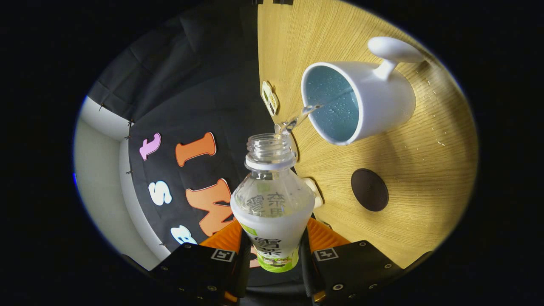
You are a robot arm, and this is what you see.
The range from the camera to the coaster near (369, 189) is 20.9cm.
Measured from the camera, the cup near (374, 93) is 6.5cm away.
The z-distance from the camera to the surface at (236, 99) is 84.8cm.
From the viewpoint of this photo, the bottle near (272, 204) is 8.2cm away.
Measured from the camera, the closer of the surface at (305, 147) and the surface at (208, 246) is the surface at (208, 246).
Of the two, the surface at (259, 151) and the surface at (372, 240), the one nearest the camera is the surface at (259, 151).
A straight line from the surface at (305, 147) to the cup near (374, 93) would be 40.6cm long.
